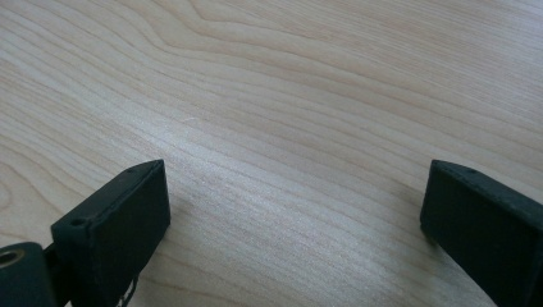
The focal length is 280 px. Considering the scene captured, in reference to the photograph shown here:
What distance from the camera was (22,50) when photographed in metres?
0.138

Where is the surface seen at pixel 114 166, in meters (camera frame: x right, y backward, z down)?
(-0.061, -0.108, 0.005)

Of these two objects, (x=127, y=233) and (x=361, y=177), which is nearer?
(x=127, y=233)

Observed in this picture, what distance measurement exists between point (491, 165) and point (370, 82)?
0.192ft

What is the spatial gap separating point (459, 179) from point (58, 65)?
17.0cm

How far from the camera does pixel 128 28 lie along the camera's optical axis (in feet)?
0.473

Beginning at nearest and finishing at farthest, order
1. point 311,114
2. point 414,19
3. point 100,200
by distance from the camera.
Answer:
1. point 100,200
2. point 311,114
3. point 414,19

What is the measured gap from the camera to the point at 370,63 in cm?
13.3

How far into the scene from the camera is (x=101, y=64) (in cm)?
13.3

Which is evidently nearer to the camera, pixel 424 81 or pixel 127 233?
pixel 127 233

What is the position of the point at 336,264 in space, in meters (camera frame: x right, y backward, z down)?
(0.022, -0.093, 0.037)

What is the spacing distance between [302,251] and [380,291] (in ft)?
0.090

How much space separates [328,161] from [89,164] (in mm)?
94

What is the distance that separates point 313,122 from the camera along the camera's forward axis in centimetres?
11.8

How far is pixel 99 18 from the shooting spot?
0.486ft

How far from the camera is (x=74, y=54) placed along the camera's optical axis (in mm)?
136

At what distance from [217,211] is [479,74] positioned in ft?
0.440

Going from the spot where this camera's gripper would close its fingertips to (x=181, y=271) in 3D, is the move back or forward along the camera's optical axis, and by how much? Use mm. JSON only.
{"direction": "back", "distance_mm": 21}

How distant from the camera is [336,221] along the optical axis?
0.099m

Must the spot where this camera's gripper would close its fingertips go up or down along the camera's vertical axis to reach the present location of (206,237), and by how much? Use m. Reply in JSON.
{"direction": "down", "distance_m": 0.023}

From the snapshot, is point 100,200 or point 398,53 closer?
point 100,200

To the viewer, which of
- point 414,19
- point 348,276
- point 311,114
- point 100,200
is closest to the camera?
point 100,200

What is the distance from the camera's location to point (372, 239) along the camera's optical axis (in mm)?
96

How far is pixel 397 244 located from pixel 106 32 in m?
0.166

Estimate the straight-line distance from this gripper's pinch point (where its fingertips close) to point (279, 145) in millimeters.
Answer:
11

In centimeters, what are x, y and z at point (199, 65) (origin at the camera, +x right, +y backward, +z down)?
(-3.4, -13.2, -4.2)

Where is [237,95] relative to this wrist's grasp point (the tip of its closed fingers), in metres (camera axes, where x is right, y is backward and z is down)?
(-0.024, -0.012, -0.032)
